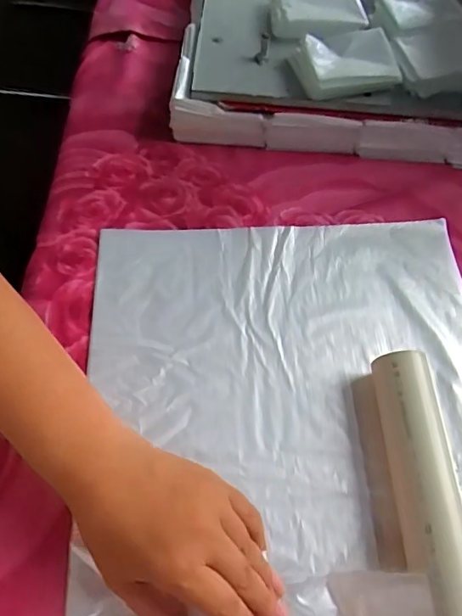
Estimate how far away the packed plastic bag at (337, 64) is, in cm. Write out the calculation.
Edges: (292, 69), (394, 56)
Actual size ≈ 9.8 cm
Size in the image = √((394 − 292)² + (69 − 56)²) = 103 px
Focal length ≈ 480 px
Depth = focal length × actual size ÷ size in the image = 480 × 9.8 ÷ 103 = 45.7 cm
